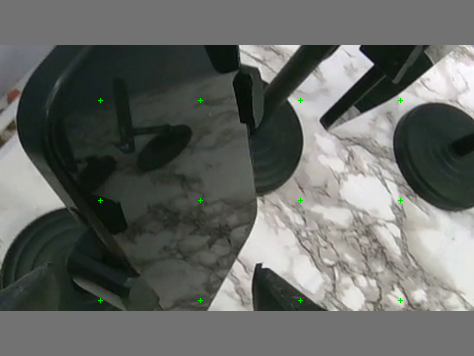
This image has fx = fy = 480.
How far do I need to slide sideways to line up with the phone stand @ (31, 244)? Left by 9.3 centimetres.
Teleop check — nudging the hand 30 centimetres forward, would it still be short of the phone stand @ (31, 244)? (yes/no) No.
